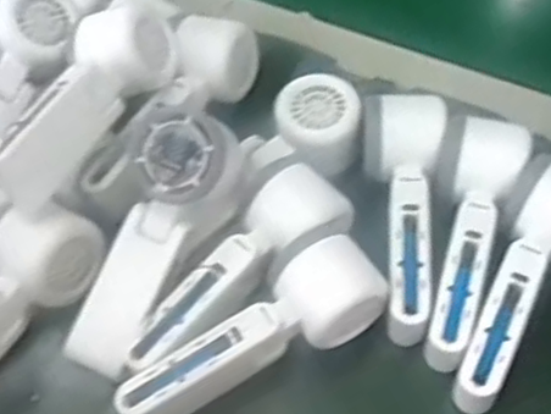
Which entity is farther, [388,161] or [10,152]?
[388,161]

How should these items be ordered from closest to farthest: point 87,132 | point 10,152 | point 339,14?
1. point 10,152
2. point 87,132
3. point 339,14

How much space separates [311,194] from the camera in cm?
50.0

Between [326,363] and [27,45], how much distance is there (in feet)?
0.925

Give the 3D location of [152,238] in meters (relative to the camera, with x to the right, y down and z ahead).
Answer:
(-0.073, 0.019, 0.490)

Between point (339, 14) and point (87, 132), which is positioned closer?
point (87, 132)

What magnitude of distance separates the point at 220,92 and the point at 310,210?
0.126 metres

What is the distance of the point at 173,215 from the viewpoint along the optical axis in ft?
1.626

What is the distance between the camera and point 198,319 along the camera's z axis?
47.4 centimetres

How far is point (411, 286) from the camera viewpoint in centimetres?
47.5

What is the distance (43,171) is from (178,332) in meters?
0.127

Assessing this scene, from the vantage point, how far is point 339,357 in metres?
0.489

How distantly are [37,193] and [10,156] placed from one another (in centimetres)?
3.0

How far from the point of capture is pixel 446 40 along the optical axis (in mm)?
1021

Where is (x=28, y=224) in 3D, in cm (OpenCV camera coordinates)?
(-14.6, 1.0, 48.4)

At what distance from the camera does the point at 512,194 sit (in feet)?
1.628

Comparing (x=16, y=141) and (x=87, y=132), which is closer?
(x=16, y=141)

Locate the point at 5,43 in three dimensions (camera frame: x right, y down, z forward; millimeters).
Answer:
(-177, -107, 539)

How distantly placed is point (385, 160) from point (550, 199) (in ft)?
0.342

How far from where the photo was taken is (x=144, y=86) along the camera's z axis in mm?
532

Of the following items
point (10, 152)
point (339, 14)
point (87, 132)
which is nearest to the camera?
point (10, 152)

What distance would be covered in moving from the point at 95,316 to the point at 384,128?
215mm

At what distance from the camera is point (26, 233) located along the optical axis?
1.592 feet
